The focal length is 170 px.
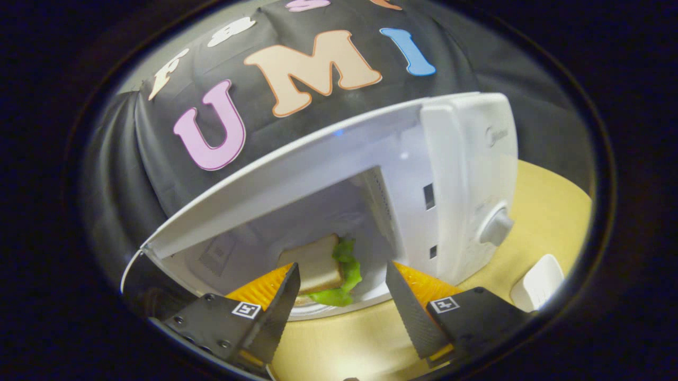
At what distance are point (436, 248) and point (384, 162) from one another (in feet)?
0.39

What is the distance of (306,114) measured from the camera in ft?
1.44

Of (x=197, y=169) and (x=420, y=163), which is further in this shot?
(x=197, y=169)

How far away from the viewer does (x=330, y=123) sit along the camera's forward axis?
465 millimetres

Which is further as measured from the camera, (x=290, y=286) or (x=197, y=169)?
(x=197, y=169)

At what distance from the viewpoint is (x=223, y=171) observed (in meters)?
0.48

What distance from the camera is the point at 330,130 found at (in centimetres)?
8.3

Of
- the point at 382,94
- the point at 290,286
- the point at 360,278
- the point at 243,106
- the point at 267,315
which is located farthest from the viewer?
the point at 382,94

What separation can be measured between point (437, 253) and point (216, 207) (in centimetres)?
20.0

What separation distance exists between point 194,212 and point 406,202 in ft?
0.49

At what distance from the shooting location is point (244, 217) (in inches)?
3.65

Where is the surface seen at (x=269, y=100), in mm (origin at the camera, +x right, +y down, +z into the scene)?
(-203, -318, 399)

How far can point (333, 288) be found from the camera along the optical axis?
0.18 meters

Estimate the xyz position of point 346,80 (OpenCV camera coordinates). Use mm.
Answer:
(25, -395, 403)

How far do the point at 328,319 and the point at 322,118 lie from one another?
54.5cm

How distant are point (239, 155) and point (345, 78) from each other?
43.1cm

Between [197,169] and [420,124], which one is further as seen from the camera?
[197,169]

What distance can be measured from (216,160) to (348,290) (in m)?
0.58

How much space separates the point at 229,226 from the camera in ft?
0.31

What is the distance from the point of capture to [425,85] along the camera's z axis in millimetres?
439

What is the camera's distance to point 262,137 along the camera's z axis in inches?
17.66

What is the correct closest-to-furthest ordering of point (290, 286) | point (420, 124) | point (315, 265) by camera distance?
point (420, 124) → point (290, 286) → point (315, 265)

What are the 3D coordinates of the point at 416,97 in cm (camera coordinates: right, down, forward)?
(27.6, -39.5, 45.8)
